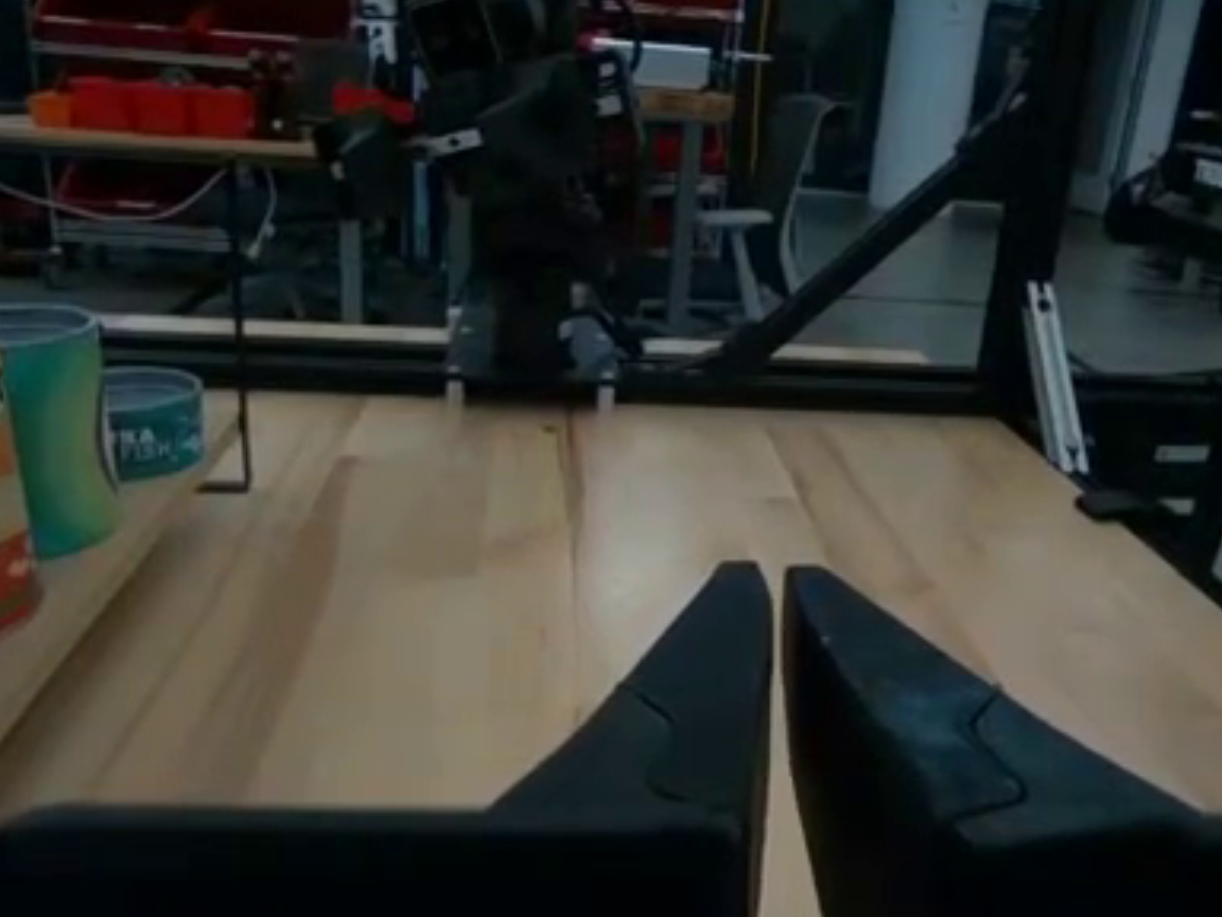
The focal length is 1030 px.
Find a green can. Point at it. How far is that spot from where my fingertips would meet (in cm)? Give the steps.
Where the fingertips would meet: at (793, 624), depth ≈ 11.0 cm
Green can: at (49, 342), depth ≈ 37.9 cm
Ahead = object depth − fingertip depth = 37.9 − 11.0 = 26.9 cm
Right of the fingertips ≈ -25.1 cm
Down from the fingertips ≈ -5.7 cm
Straight-line distance = √(ahead² + right² + down²) = √(26.9² + (-25.1)² + (-5.7)²) = 37.2 cm
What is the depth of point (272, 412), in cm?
68.9
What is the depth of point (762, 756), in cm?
7.2
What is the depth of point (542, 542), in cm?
54.7
